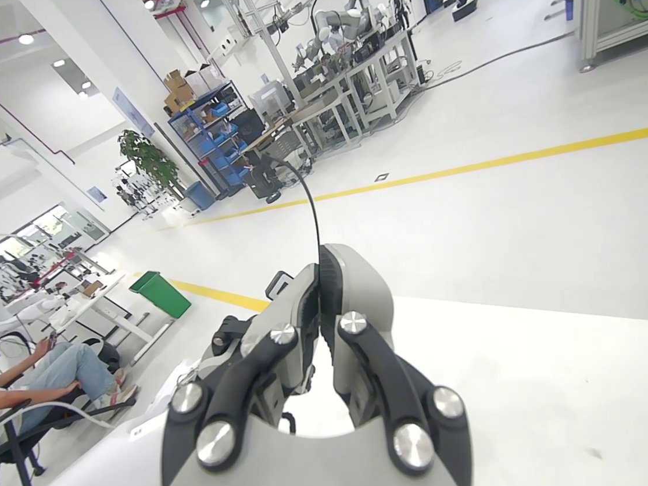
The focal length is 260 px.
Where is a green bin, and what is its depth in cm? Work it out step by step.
Position in the image: (151, 286)
Endpoints: (140, 277), (180, 315)
Size in pixels = √((180 - 140)² + (315 - 277)²) = 55 px
Actual size ≈ 52.5 cm
Depth = focal length · actual size / size in pixels = 260 · 52.5 / 55 = 248.2 cm
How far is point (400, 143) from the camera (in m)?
2.922
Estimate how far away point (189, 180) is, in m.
5.832
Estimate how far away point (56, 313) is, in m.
2.123
